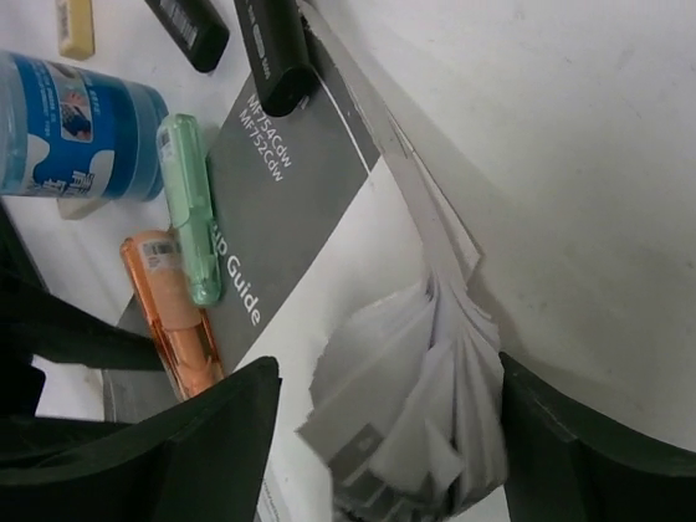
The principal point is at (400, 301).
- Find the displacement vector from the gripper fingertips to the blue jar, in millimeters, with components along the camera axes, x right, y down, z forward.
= (-142, -98, 73)
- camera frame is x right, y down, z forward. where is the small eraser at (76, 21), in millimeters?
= (-193, -167, 290)
